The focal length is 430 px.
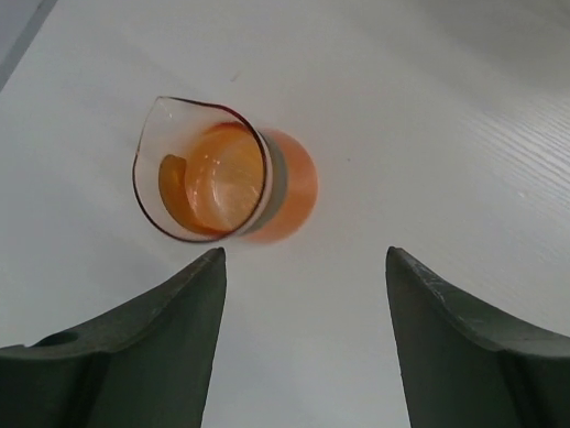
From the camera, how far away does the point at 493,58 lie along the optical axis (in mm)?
307

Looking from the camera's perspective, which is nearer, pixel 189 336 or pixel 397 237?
pixel 189 336

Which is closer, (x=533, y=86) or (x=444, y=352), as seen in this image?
(x=444, y=352)

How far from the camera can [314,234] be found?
1.096ft

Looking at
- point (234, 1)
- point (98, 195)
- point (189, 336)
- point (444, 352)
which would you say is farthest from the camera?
point (98, 195)

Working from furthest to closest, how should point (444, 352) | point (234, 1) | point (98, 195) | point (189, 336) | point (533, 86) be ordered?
1. point (98, 195)
2. point (234, 1)
3. point (533, 86)
4. point (189, 336)
5. point (444, 352)

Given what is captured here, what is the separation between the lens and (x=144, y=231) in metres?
0.36

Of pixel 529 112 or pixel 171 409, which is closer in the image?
pixel 171 409

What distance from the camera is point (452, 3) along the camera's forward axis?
31.3 cm

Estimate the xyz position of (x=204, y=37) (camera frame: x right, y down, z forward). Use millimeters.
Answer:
(-66, -144, 352)

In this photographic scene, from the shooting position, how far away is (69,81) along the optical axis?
0.38 meters

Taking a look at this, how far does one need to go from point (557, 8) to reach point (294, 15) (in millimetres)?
196

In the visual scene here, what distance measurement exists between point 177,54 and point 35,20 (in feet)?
0.45

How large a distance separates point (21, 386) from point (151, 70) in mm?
351

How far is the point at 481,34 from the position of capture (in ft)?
1.01

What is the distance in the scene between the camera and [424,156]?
1.041 ft

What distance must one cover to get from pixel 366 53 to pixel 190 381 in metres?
0.29

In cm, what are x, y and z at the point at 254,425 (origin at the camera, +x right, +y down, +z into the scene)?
(-2.3, 16.7, 34.3)

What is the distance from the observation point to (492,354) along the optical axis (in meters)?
0.06

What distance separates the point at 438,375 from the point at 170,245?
29.6 cm

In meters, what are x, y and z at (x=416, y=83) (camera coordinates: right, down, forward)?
(0.100, -0.100, 0.318)

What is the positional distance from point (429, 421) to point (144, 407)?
2.47 inches

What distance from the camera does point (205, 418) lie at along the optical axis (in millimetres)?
352
